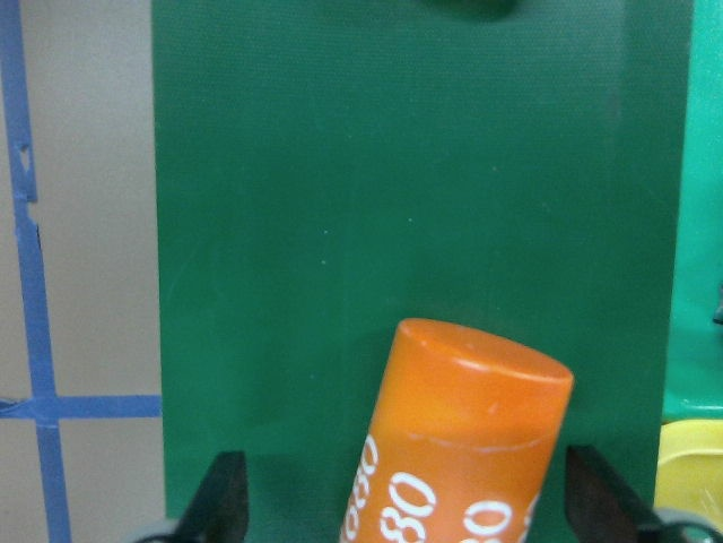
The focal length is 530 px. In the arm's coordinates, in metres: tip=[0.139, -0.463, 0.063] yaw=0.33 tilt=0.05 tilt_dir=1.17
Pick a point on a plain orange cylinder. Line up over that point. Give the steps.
Plain orange cylinder: at (472, 402)
Where the gripper would land: (402, 460)
Gap right in the image ≈ 0.013 m
Gap up in the image ≈ 0.031 m
Image right, in the arm's axes = (cos(yaw), sin(yaw)) = (cos(0.33), sin(0.33)) = (0.946, 0.324)
Image up, in the arm's axes = (-sin(yaw), cos(yaw)) = (-0.324, 0.946)
Move = gap right × image right + gap up × image up = 0.013 × (0.946, 0.324) + 0.031 × (-0.324, 0.946) = (0.002, 0.034) m
New position = tip + move = (0.139, -0.463) + (0.002, 0.034) = (0.141, -0.429) m
Length of the move = √(0.002² + 0.034²) = 0.034 m
Lined up before the move (within 0.02 m)? 0.034 ≥ 0.02, so no
